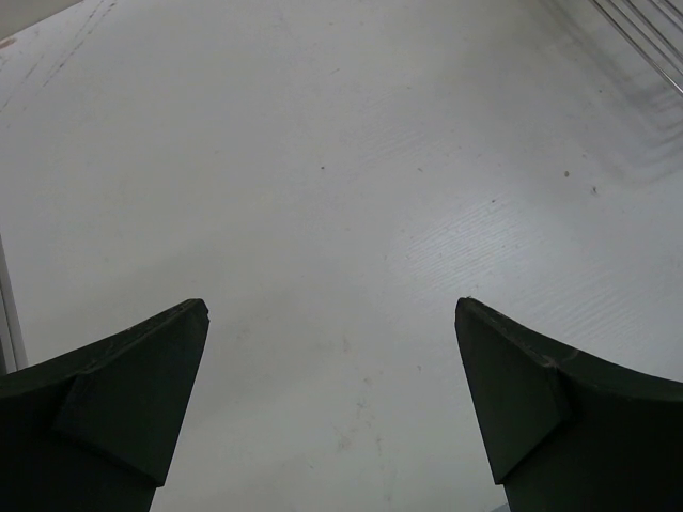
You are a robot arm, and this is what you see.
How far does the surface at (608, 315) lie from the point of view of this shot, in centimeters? 33.2 cm
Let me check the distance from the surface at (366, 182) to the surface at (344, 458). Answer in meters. 0.241 m
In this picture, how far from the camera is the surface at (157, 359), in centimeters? 11.2 cm
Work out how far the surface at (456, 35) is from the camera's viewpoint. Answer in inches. 17.0 in
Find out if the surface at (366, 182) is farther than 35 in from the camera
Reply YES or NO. NO
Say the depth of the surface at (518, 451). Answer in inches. 3.8 in
